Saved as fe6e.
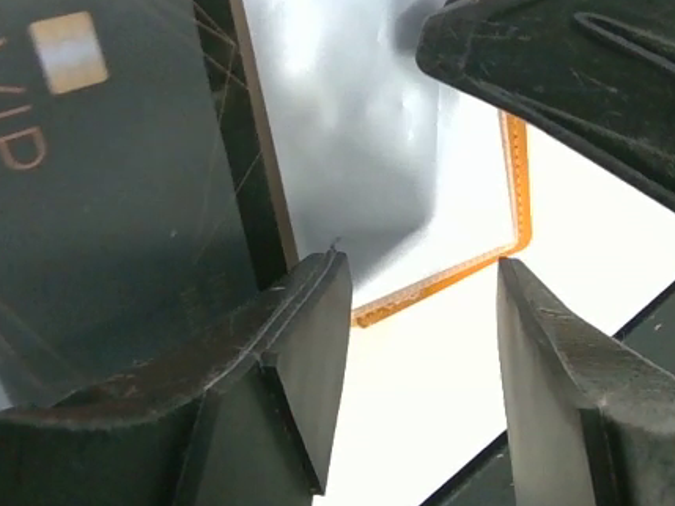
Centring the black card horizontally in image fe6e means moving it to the right.
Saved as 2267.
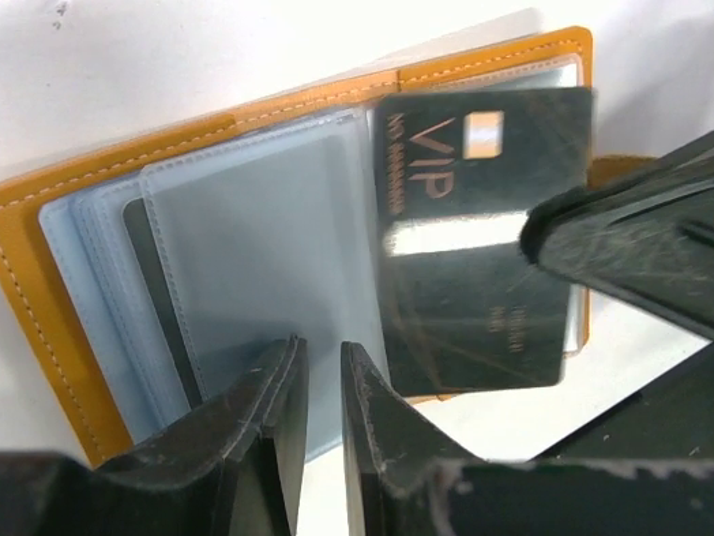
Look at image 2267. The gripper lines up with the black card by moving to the right.
